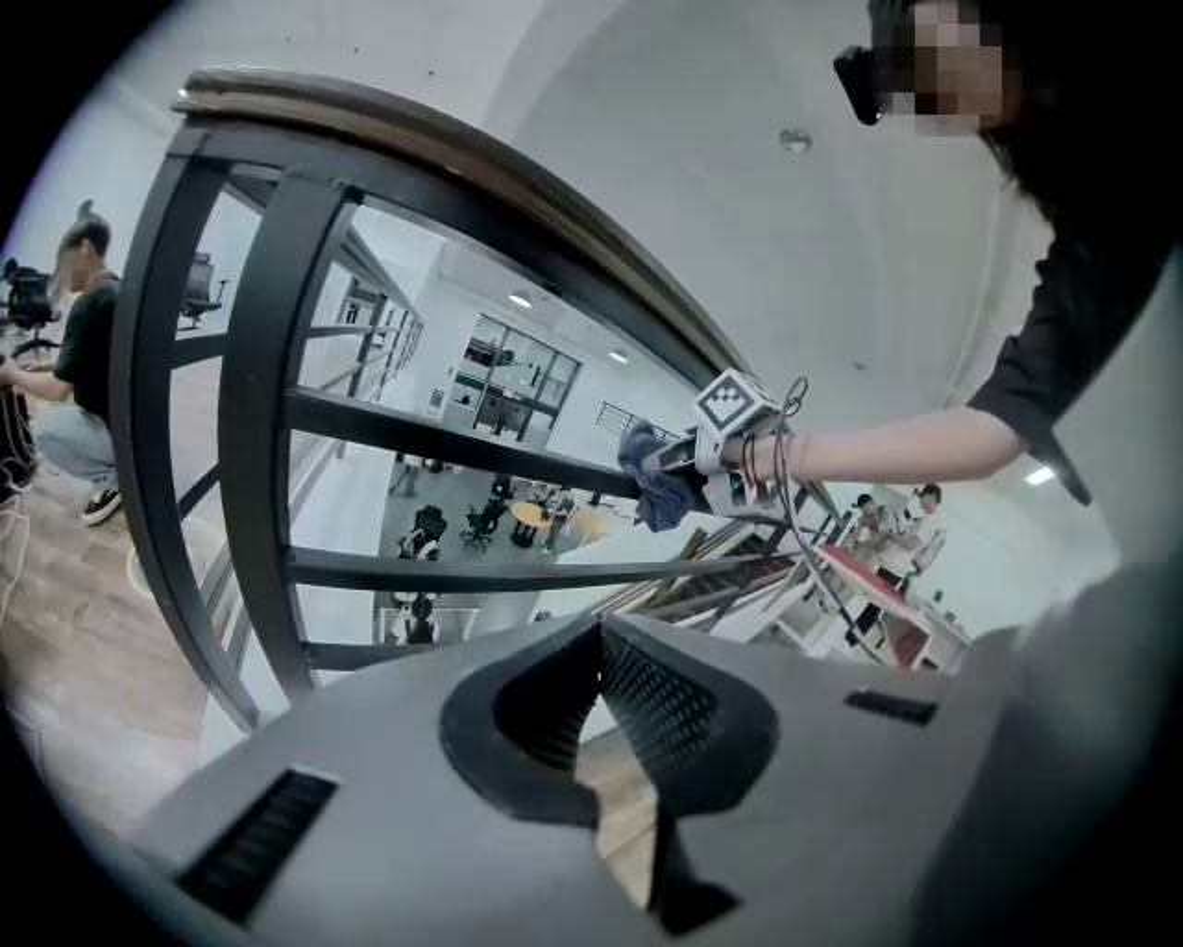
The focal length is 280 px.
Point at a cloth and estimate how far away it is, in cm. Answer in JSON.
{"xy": [668, 498], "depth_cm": 37.1}
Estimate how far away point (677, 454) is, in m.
0.348
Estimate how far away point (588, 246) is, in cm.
22.3
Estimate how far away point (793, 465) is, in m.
0.275
